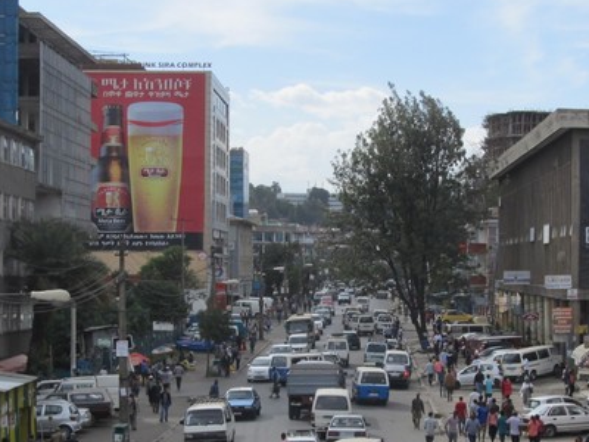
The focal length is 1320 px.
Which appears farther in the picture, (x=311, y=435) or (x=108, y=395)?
(x=108, y=395)

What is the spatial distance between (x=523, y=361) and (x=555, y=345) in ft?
32.2

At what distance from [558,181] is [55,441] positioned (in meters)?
40.2

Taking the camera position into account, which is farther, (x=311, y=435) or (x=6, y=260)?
(x=6, y=260)

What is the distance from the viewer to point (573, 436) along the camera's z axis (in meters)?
49.0

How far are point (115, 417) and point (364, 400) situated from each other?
11.5 m

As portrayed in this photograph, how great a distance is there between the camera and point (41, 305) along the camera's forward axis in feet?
227

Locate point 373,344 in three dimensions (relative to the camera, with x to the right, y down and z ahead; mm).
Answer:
(4721, 7367, 78778)

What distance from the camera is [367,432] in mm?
46838

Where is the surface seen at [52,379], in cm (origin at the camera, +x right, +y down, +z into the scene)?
(-1151, 753, 6272)

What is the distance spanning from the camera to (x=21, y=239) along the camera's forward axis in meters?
65.0

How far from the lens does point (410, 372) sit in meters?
70.2

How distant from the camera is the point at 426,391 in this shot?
67047 mm

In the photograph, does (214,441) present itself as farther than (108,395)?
No

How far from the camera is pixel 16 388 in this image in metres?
43.7

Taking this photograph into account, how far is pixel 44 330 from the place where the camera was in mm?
70525

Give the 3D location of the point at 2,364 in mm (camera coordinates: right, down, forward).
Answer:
(-13551, 6664, 61301)

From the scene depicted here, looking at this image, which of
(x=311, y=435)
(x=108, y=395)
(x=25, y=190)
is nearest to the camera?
(x=311, y=435)

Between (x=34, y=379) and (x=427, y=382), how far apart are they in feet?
94.9

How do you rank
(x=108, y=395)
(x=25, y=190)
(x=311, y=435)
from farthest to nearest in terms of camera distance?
(x=25, y=190), (x=108, y=395), (x=311, y=435)

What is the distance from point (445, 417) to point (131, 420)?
13.3 metres

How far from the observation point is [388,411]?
58.5 m

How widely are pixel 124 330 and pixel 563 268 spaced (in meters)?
33.3
